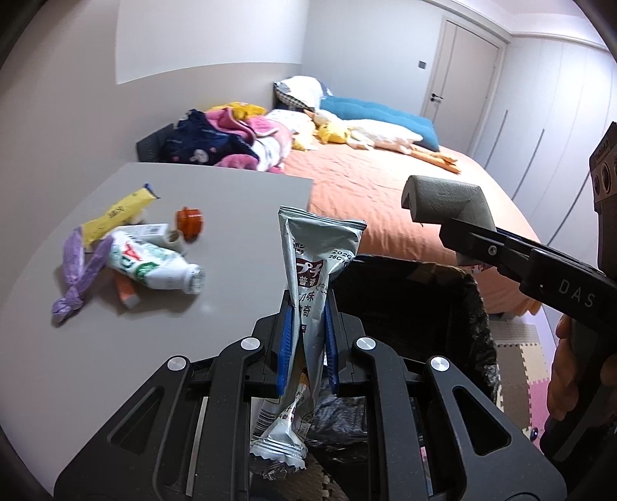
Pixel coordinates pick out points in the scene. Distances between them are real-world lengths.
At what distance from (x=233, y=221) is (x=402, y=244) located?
71.0cm

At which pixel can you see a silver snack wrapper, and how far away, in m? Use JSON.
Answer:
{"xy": [316, 262], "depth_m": 0.116}

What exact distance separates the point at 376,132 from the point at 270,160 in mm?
957

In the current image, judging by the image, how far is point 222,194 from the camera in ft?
1.26

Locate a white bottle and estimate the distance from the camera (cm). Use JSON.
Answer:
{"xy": [154, 265], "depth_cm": 22.1}

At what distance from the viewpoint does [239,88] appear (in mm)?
971

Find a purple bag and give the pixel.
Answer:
(77, 273)

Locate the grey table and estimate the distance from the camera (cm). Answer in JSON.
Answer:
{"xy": [192, 347], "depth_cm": 19.8}

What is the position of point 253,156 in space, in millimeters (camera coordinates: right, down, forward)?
(-155, -246, 613)

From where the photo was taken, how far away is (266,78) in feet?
4.23

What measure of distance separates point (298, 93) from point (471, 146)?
2.50 metres

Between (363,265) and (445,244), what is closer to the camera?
(445,244)

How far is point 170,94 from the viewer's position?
0.52 meters

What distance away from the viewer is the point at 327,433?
13.62 inches

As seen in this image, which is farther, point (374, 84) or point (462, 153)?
point (462, 153)

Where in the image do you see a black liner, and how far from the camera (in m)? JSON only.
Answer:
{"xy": [443, 308], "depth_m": 0.464}

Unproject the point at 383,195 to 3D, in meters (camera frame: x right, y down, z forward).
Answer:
(0.325, -0.219, 1.009)

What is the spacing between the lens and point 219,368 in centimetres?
6.4

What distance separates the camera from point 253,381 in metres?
0.07

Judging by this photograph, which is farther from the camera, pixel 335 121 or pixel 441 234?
pixel 335 121

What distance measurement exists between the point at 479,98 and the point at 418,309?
3223 mm

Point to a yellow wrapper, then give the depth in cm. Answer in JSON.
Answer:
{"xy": [115, 212], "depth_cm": 24.9}

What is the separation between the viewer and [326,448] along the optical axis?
0.677 feet
